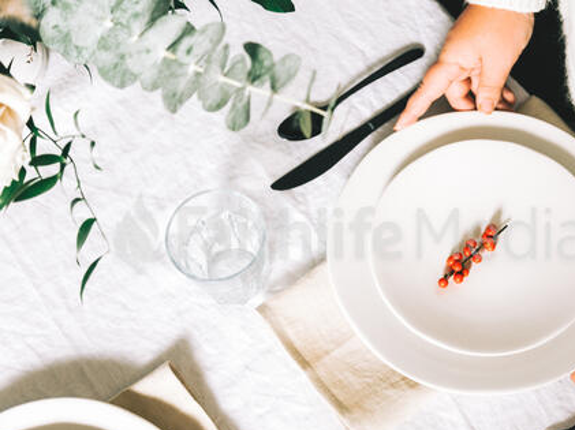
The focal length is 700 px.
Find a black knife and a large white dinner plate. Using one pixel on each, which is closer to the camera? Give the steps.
Black knife: pixel (338, 148), depth ≈ 64.8 cm
Large white dinner plate: pixel (424, 350), depth ≈ 56.6 cm
Comparison: 56.6 < 64.8
Closer to the camera: large white dinner plate
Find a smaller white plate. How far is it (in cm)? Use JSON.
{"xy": [507, 275], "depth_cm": 58.4}
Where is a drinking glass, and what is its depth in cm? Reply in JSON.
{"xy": [219, 243], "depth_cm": 65.1}
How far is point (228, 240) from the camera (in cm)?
65.2
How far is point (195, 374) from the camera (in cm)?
60.7
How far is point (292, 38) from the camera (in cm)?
69.1
